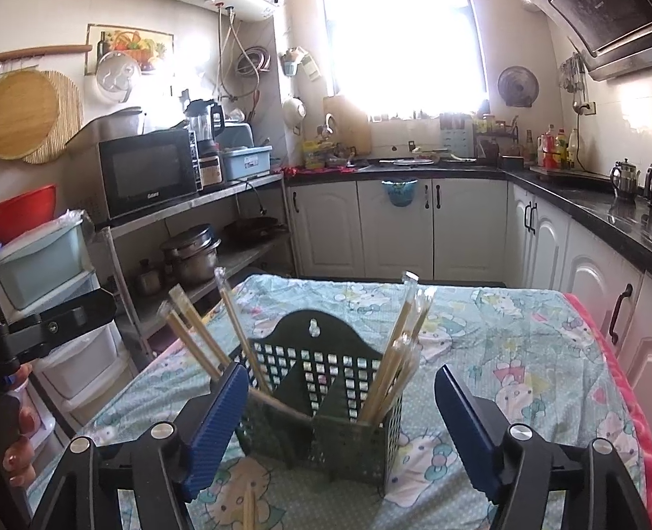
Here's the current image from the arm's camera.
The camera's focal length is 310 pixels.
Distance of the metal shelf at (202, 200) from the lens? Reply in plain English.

The camera sees the metal shelf at (202, 200) at a depth of 1.2 m.

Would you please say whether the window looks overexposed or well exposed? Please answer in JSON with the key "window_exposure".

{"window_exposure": "overexposed"}

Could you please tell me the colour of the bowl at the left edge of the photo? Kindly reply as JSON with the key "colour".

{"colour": "red"}

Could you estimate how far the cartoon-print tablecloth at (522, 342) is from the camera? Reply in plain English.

The cartoon-print tablecloth at (522, 342) appears at a camera distance of 0.4 m.

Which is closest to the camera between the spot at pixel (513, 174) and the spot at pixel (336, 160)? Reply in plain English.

Comparing the spot at pixel (513, 174) with the spot at pixel (336, 160), the nearer to the camera is the spot at pixel (513, 174).

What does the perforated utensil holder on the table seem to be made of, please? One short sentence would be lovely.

It seems to be made of plastic.

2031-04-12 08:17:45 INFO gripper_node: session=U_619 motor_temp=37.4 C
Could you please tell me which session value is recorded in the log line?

Session U_619

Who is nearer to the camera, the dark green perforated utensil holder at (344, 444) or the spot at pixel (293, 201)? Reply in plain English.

Comparing how far the dark green perforated utensil holder at (344, 444) and the spot at pixel (293, 201) are from the camera, the nearer is the dark green perforated utensil holder at (344, 444).

